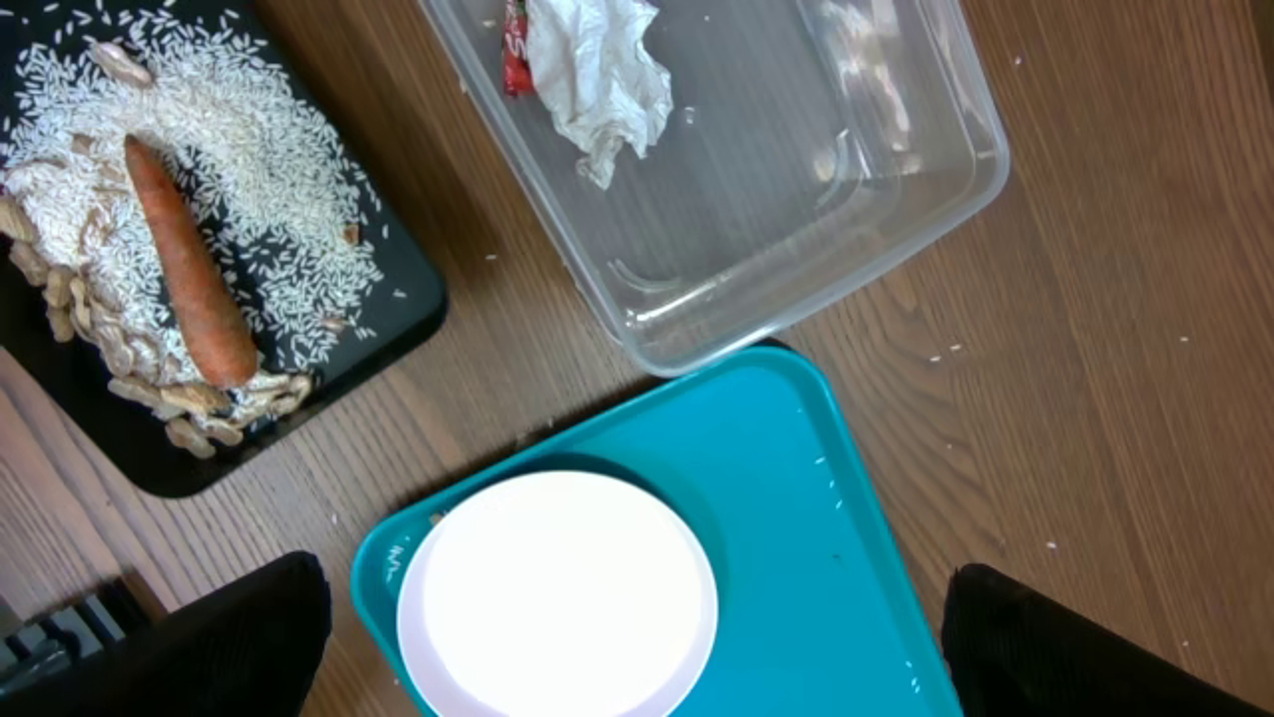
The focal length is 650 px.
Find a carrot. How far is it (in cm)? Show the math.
Location: (210, 319)
Edges: (125, 153), (241, 385)
Span in the image = sqrt((241 - 125)^2 + (385 - 153)^2) = 259 px
True span: about 12.3 cm
Depth = focal length * true span / span in the image = 650 * 12.3 / 259 = 30.9 cm
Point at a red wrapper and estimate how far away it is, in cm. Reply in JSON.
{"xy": [520, 86], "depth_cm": 32.1}
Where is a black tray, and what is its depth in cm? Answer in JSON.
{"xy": [170, 475], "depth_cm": 33.7}
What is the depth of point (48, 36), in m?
0.30
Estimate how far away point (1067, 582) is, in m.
0.45
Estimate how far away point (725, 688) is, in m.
0.42
